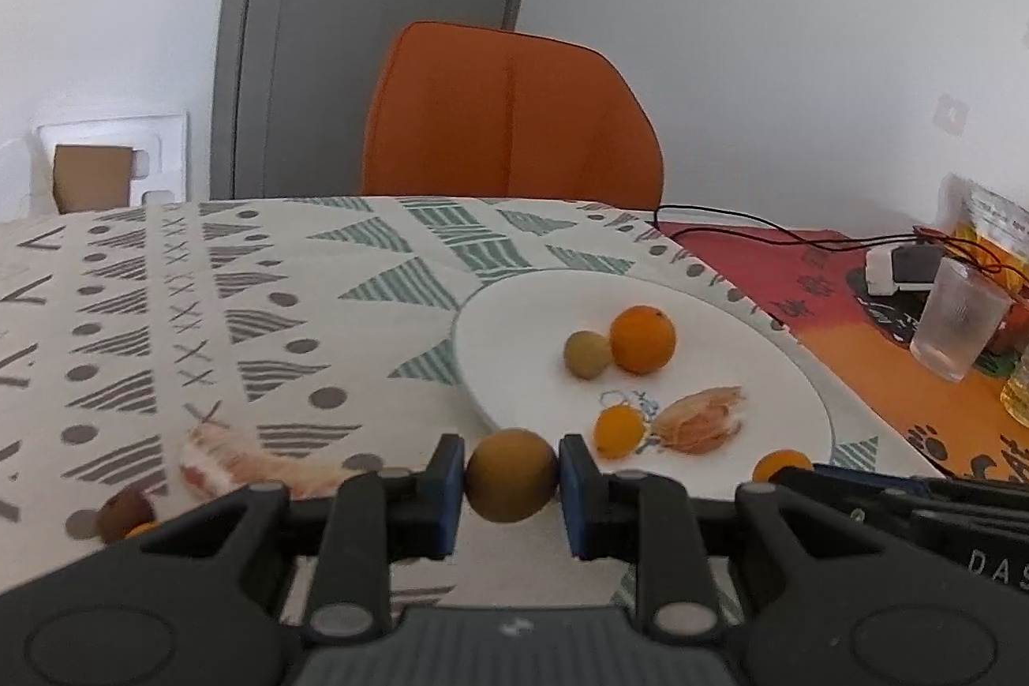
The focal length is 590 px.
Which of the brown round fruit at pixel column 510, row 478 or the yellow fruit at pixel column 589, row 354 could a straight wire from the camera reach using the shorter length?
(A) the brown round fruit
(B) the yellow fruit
A
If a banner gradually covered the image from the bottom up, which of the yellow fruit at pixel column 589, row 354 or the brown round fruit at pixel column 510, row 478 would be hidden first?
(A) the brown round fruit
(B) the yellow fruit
A
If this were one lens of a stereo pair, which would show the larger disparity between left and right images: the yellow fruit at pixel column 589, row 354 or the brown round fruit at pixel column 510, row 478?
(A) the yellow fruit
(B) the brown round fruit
B
